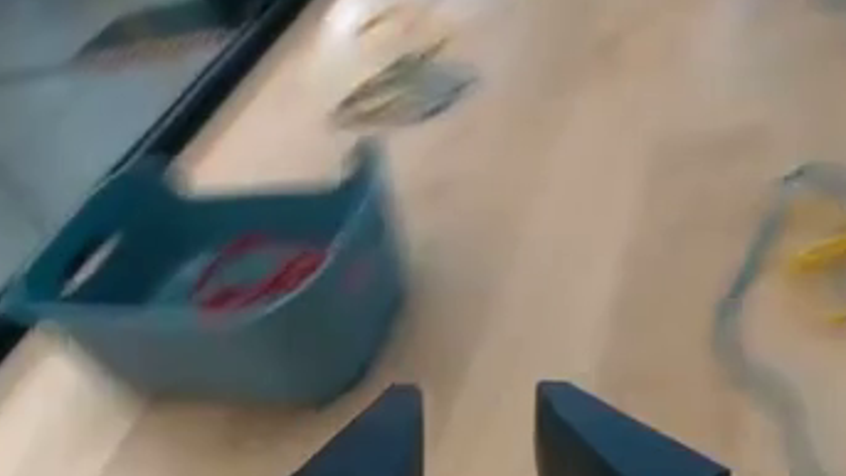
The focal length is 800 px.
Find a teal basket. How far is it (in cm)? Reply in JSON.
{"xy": [139, 282], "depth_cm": 38.7}
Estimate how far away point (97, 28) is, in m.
3.853
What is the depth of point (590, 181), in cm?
35.4
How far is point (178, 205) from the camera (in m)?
0.388
